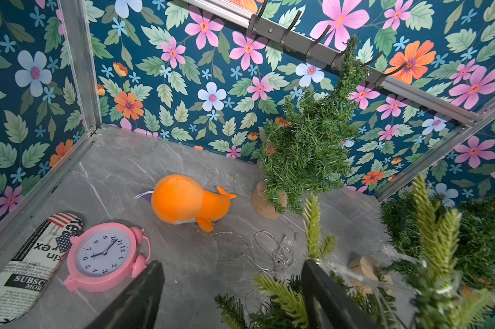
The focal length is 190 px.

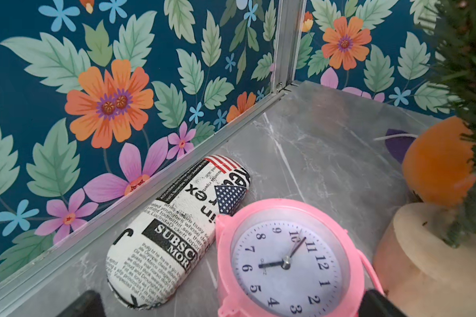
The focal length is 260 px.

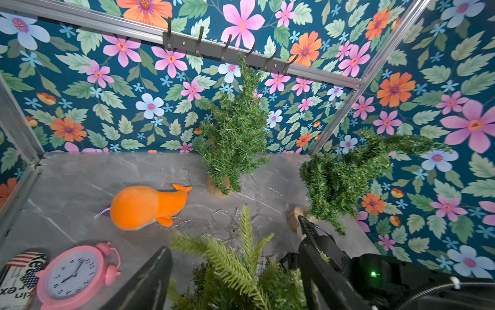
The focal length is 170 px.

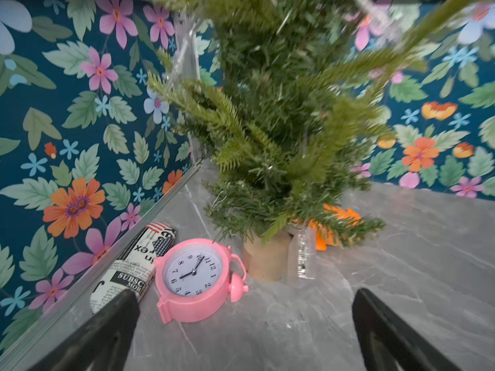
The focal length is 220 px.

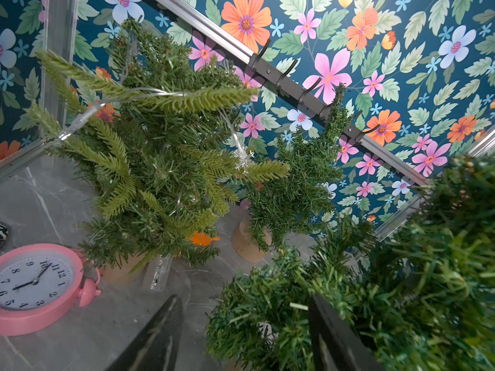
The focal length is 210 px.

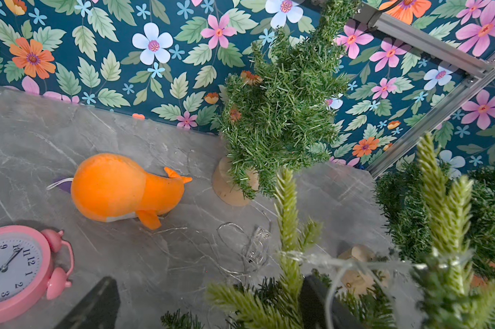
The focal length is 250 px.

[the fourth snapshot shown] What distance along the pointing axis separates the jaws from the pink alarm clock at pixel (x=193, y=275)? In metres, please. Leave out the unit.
0.161
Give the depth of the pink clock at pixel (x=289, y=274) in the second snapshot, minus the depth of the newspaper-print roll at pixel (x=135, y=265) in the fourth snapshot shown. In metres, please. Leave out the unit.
-0.141
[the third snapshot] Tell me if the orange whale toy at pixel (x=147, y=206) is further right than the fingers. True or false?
false
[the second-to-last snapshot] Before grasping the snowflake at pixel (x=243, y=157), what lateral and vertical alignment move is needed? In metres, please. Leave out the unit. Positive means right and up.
-0.007, 0.015
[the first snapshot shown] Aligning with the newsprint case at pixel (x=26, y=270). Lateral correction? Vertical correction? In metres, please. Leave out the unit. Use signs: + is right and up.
-0.329, -0.185
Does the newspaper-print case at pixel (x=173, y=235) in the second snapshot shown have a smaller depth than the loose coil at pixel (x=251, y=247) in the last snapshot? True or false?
true
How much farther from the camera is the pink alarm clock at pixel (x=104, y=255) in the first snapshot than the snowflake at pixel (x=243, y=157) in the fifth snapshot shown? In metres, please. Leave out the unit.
0.122
